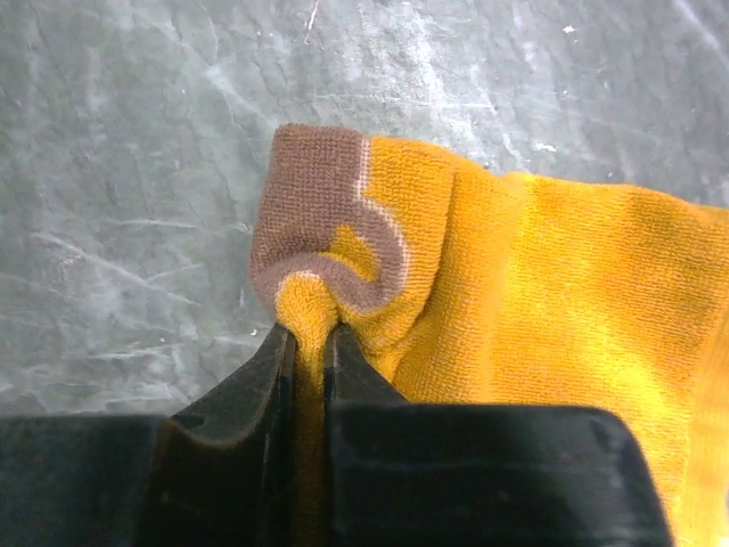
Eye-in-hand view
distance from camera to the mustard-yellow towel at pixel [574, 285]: 0.165 m
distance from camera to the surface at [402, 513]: 0.030 m
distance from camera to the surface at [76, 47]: 0.152 m
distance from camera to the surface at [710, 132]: 0.201 m
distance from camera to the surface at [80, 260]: 0.150 m
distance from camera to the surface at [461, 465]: 0.032 m
